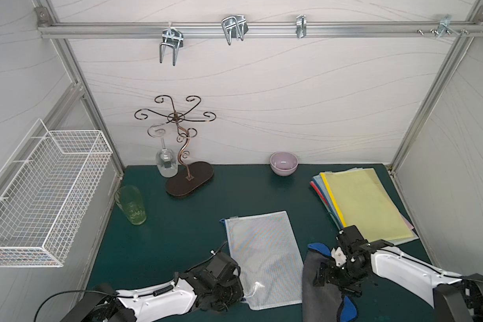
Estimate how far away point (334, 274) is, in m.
0.81
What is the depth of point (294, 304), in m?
0.86
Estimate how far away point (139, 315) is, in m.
0.47
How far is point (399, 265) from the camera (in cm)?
57.4
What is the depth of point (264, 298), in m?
0.88
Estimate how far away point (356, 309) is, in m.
0.86
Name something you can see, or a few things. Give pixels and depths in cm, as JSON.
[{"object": "dark oval stand base", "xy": [190, 179], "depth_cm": 118.5}, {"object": "lilac ceramic bowl", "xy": [282, 164], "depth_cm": 121.4}, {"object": "green plastic cup", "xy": [133, 208], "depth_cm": 101.3}, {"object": "hanging wine glass", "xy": [165, 164], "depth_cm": 98.1}]
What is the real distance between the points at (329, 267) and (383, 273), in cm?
20.7
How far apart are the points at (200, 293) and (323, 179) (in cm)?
73.9
